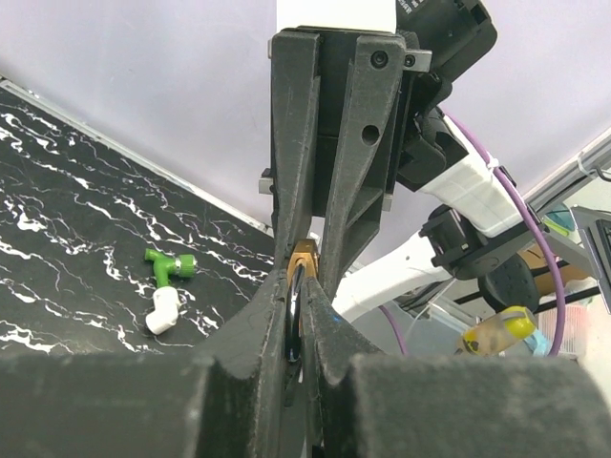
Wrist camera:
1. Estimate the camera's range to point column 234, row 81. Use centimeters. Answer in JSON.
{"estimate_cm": 72.6}
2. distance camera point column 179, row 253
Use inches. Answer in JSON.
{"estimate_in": 29.3}
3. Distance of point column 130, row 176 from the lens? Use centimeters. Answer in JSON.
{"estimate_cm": 79.2}
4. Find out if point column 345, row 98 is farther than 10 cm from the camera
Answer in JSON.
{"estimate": true}
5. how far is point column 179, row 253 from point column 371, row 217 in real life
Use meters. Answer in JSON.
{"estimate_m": 0.585}
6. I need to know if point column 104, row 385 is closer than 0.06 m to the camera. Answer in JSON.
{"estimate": true}
